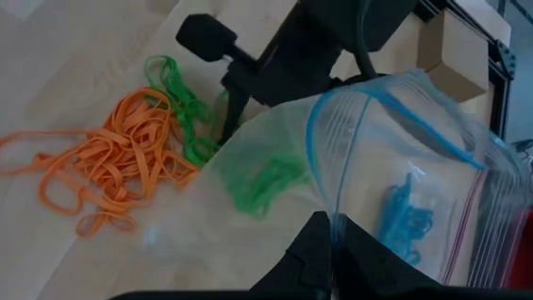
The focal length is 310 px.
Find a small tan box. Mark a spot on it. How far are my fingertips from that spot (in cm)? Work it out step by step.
Where the fingertips would meet: pixel (327, 222), depth ≈ 10.9 cm
Small tan box: pixel (452, 47), depth ≈ 46.7 cm
Ahead = object depth - fingertip depth = 46.7 - 10.9 = 35.8 cm
Right of the fingertips ≈ 22.7 cm
Down from the fingertips ≈ -20.8 cm
Straight-line distance = sqrt(ahead^2 + right^2 + down^2) = sqrt(35.8^2 + 22.7^2 + (-20.8)^2) = 47.2 cm
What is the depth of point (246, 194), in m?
0.309
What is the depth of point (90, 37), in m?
0.287
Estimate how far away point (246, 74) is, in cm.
25.4
